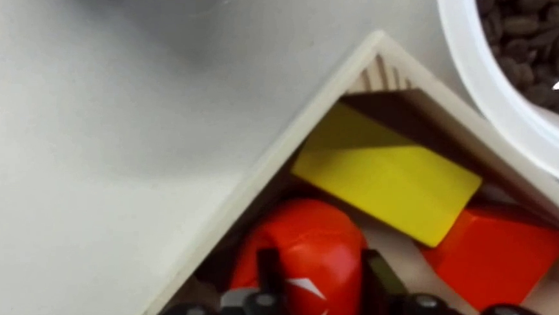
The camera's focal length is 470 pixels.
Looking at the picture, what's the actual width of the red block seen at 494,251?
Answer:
Around 3.4 cm across.
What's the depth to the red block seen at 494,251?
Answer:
Maybe 16.2 cm.
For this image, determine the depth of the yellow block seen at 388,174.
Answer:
I'd say 16.7 cm.
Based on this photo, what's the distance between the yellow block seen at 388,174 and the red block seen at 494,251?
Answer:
The distance is about 4.4 cm.
